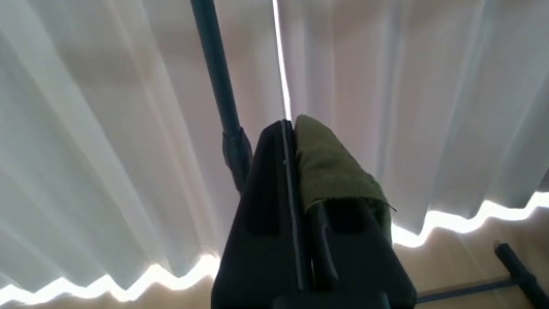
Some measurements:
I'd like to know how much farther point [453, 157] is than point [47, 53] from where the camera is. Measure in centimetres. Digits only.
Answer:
38.3
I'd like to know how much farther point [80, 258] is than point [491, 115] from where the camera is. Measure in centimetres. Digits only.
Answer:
17.1
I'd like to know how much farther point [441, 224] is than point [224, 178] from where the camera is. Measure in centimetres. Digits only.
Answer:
31.6
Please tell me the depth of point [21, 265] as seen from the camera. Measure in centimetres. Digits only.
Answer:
103.4
